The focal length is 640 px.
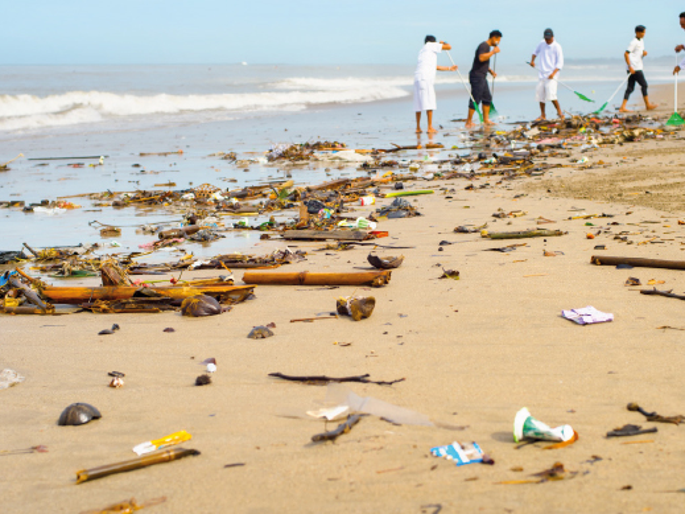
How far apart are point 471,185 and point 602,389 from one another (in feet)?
18.1

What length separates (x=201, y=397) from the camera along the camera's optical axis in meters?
2.77

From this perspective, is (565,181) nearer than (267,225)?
No

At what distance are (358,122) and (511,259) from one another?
14.6 m

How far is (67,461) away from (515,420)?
1.59 meters

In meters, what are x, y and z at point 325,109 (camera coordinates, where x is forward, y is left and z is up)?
(25.82, 0.68, 5.94)

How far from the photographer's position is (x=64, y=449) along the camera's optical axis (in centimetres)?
240

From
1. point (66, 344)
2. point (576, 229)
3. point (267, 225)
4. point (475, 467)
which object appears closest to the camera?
point (475, 467)

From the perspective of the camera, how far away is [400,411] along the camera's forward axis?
2.47 meters

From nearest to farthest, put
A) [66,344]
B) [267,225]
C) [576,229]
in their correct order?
1. [66,344]
2. [576,229]
3. [267,225]

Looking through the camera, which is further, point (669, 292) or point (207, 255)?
point (207, 255)

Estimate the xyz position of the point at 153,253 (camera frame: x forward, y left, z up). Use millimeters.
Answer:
(5594, 1628, 34)

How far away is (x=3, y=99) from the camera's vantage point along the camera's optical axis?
78.9 ft

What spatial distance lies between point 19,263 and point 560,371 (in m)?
4.59

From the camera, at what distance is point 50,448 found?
2.42 metres

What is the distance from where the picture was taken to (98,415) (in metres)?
2.64

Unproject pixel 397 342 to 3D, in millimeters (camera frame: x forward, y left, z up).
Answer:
(3231, -280, -433)

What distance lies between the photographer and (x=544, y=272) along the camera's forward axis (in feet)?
13.8

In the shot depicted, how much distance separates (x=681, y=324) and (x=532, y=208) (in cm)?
328

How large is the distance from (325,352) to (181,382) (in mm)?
697

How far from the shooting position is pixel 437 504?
6.14 ft

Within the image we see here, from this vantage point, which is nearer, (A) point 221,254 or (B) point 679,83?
(A) point 221,254

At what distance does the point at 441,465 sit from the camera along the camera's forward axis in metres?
2.07
